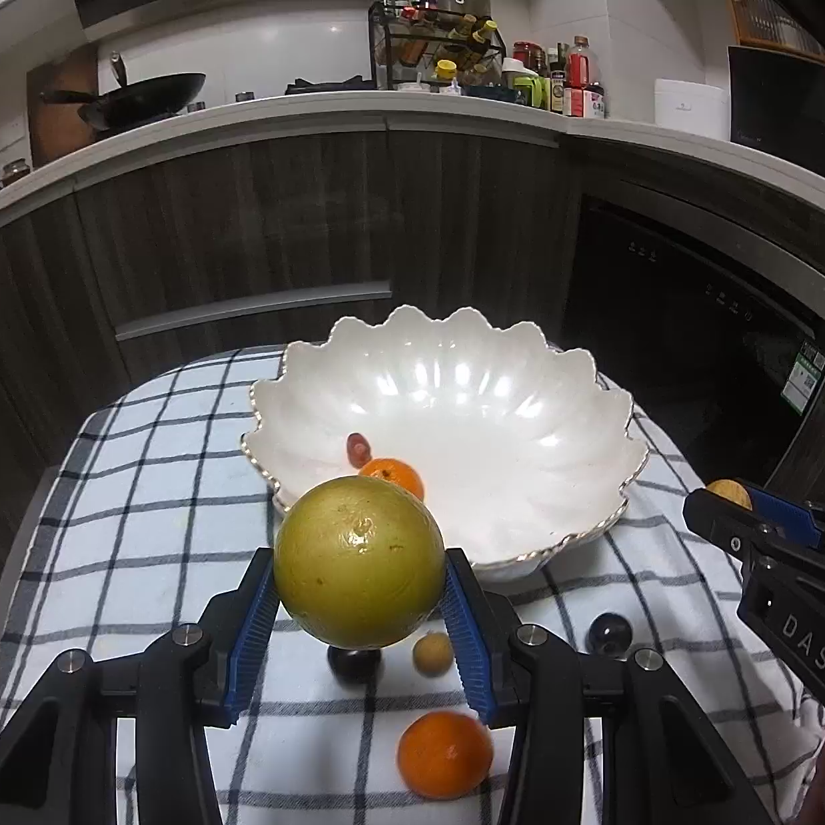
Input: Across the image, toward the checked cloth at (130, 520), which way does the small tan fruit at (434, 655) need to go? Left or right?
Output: left
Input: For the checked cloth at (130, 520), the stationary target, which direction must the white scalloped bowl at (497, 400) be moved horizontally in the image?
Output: left
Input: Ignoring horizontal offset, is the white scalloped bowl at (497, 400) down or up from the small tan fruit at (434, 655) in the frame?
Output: up
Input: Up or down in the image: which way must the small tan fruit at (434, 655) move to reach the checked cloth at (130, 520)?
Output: up
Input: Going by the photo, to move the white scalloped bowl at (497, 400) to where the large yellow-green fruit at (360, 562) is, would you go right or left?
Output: left
